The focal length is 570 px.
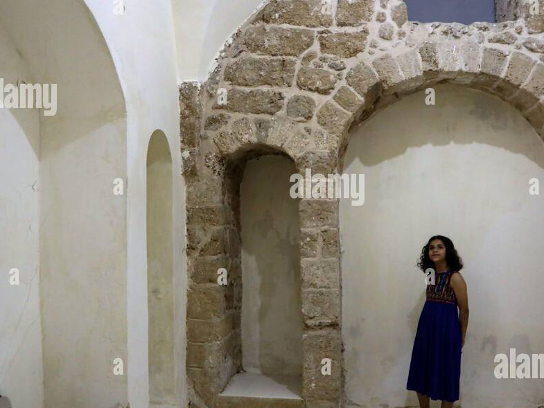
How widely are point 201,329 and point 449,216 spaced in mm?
2014

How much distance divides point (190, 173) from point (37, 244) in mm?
1282

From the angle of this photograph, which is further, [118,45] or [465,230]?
[465,230]

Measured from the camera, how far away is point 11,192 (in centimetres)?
282

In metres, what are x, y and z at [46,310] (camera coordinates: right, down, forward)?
(-1.16, 0.55, 3.05)

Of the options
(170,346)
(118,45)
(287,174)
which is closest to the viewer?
(118,45)

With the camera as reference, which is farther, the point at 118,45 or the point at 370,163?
the point at 370,163

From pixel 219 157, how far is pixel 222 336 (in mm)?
1265

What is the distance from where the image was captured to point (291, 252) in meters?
4.45

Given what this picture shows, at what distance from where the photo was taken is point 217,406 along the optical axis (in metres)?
3.97

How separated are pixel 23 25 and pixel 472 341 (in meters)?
3.54

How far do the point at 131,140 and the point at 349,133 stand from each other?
1.81 m

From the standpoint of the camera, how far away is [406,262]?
14.1ft

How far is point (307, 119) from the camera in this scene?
12.9 feet

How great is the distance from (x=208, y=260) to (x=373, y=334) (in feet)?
4.59

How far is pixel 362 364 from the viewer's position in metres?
4.34

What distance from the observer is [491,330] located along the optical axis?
415 cm

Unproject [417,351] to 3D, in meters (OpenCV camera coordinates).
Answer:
(1.02, 1.03, 3.88)

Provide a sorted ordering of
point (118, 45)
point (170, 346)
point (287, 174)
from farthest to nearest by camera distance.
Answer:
point (287, 174) > point (170, 346) > point (118, 45)

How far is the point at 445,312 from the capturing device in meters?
3.77

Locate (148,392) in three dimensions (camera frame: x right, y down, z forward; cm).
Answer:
(-75, 115, 354)

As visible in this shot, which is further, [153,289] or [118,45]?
[153,289]

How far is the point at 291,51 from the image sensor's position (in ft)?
13.1
